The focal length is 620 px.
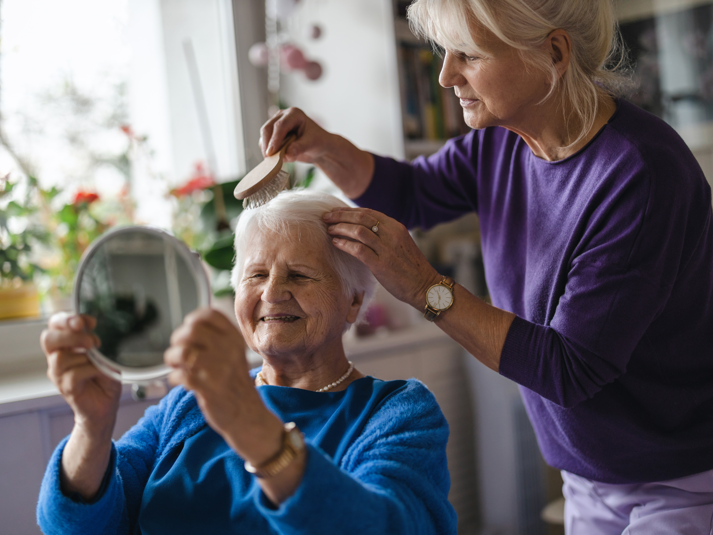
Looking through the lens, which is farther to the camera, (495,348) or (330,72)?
(330,72)

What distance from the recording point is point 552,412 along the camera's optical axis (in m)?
1.28

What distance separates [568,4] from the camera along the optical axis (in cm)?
112

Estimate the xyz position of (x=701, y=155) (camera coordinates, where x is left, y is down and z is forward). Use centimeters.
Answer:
(-121, -39, 219)

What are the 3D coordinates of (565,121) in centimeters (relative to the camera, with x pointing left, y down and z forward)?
(-40, -28, 119)

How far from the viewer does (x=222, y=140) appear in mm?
2617

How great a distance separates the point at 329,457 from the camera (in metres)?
1.13

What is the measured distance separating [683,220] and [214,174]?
171 centimetres

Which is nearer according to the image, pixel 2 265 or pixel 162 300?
pixel 162 300

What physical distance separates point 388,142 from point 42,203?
1.26 metres

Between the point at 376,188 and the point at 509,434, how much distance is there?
4.09 ft

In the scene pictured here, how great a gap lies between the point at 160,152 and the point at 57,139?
16.1 inches

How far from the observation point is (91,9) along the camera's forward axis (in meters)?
2.21

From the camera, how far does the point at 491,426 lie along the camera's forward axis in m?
2.35

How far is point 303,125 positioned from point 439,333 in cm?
118

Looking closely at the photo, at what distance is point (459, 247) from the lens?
258cm

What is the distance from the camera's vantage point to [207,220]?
2147 millimetres

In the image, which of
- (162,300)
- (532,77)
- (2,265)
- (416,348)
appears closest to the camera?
(162,300)

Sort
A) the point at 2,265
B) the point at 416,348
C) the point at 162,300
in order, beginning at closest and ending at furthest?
the point at 162,300, the point at 2,265, the point at 416,348

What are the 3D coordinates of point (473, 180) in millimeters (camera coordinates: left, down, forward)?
(-282, -209, 1499)

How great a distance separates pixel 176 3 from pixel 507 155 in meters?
1.74

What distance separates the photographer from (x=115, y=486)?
3.37ft
